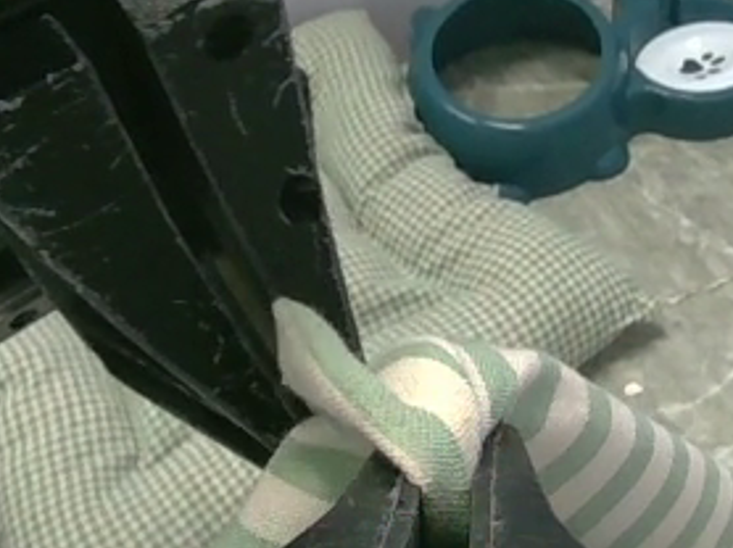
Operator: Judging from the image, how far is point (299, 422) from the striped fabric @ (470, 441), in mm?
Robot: 51 mm
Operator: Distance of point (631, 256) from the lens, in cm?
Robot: 65.2 cm
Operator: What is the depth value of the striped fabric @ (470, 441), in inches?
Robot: 5.0 in
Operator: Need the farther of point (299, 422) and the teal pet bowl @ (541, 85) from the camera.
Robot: the teal pet bowl @ (541, 85)
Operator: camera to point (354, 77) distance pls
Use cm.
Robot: 71.4 cm
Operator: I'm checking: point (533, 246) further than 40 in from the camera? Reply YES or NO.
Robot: NO
